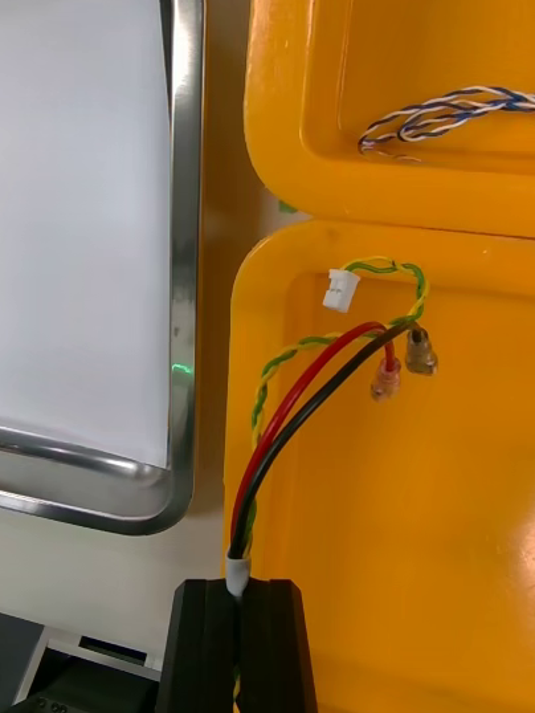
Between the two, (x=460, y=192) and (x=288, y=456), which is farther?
(x=288, y=456)

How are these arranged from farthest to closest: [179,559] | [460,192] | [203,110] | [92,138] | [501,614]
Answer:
[179,559]
[501,614]
[92,138]
[203,110]
[460,192]

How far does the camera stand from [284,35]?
12.9cm

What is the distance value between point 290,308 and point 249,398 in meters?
0.03

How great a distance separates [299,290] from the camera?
16.2cm

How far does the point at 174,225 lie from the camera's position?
0.619 ft

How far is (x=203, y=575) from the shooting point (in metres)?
0.30

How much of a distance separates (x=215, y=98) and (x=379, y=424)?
0.501 ft

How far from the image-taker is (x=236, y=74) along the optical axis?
19.6cm

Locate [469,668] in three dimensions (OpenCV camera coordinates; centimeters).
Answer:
(10.4, 16.1, 27.7)

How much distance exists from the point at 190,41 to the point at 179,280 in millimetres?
81

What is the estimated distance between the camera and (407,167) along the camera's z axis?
135 mm

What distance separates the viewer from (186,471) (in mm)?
232

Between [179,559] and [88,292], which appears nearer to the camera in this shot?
[88,292]

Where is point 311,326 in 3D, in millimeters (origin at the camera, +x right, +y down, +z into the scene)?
(18, -13, 219)

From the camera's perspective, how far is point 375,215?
0.461ft

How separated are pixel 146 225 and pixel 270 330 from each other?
0.09 meters

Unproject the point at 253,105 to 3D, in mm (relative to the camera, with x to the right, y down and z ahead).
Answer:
(-4, -66, 136)

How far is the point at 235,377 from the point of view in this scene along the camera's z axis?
16.8 cm

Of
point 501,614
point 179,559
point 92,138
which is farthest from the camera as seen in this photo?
point 179,559

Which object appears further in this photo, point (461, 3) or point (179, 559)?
point (179, 559)

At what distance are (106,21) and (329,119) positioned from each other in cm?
9.1

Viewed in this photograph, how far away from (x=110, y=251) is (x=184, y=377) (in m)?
0.07
